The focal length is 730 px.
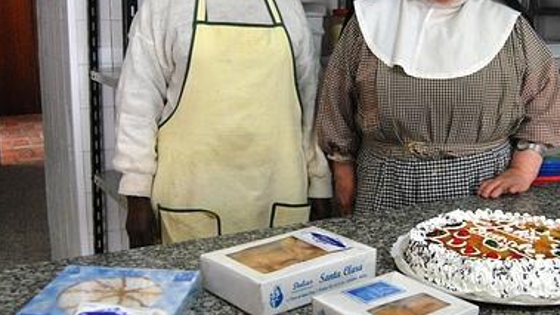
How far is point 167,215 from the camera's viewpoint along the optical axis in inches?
78.7

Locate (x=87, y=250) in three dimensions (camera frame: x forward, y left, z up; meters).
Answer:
(2.88, 0.75, -0.36)

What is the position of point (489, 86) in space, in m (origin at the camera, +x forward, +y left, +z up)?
(1.72, -0.50, 0.17)

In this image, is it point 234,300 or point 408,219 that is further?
point 408,219

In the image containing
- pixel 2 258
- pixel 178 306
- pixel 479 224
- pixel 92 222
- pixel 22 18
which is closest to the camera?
pixel 178 306

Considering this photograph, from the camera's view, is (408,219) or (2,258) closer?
(408,219)

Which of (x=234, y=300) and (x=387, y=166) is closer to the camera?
(x=234, y=300)

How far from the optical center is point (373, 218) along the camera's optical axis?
58.7 inches

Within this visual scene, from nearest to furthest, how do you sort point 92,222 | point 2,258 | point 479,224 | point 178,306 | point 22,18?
point 178,306 < point 479,224 < point 92,222 < point 2,258 < point 22,18

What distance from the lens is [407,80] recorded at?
68.5 inches

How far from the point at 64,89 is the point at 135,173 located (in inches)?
40.5

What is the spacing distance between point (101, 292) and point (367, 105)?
102 centimetres

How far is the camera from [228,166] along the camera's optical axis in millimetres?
1983

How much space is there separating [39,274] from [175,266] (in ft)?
0.70

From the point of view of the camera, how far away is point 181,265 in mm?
1220

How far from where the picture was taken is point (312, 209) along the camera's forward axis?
2174 mm

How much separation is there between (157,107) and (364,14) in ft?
1.99

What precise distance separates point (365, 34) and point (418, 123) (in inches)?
10.7

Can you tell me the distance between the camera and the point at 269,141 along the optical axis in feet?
6.51

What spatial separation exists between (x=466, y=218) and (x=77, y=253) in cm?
198

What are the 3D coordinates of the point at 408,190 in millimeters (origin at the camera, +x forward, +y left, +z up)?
(1773, -315, -79)

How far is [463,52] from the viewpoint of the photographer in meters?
1.73

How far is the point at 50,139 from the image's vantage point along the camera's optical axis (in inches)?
127
